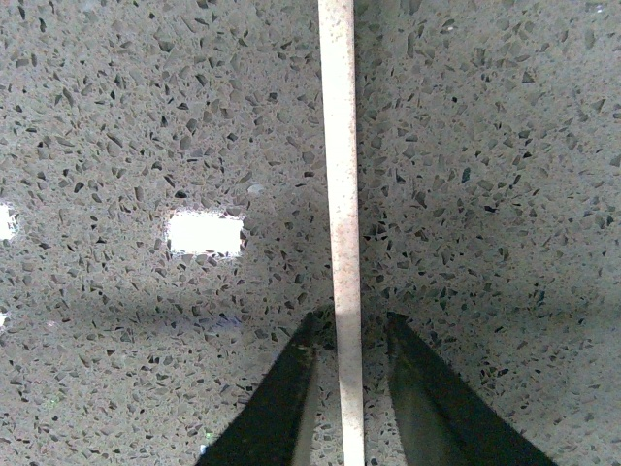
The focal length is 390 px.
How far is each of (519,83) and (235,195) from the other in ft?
0.224

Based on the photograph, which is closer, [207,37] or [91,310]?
[207,37]

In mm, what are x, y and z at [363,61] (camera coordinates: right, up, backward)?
(11, 38, -83)

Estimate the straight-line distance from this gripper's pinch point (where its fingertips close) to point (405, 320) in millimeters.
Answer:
17

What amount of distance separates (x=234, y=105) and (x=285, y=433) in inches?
2.64

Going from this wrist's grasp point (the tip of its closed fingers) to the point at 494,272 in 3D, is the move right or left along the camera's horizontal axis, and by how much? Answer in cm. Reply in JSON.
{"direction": "right", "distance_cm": 3.8}

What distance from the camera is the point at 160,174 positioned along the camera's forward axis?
0.092 metres

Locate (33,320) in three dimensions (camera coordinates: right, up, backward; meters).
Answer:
(-0.076, -0.023, -0.104)

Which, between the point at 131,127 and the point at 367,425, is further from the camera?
the point at 367,425

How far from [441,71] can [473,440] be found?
7.2 cm

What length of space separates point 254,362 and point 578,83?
102 mm

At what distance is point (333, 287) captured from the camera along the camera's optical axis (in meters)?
0.098

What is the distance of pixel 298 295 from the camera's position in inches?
3.91

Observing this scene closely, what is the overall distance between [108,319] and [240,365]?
0.038 m

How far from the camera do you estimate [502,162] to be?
0.088 meters

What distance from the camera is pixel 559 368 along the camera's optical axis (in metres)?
0.104

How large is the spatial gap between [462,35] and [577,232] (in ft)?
0.177

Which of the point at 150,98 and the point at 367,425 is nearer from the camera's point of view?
the point at 150,98

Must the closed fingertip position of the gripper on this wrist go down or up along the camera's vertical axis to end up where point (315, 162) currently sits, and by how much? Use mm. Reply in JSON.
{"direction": "up", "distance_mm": 40}

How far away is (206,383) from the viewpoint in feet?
0.355

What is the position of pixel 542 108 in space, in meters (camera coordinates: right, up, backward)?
(0.051, 0.029, -0.084)

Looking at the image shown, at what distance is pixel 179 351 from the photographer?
0.106 m

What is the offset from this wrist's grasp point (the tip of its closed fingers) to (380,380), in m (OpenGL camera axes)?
(0.011, -0.017, -0.006)

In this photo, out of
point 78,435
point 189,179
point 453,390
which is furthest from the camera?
point 78,435

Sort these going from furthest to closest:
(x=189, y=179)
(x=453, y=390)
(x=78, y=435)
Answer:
(x=78, y=435) → (x=189, y=179) → (x=453, y=390)

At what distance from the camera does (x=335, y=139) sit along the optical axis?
8.4 centimetres

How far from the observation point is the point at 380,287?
0.322ft
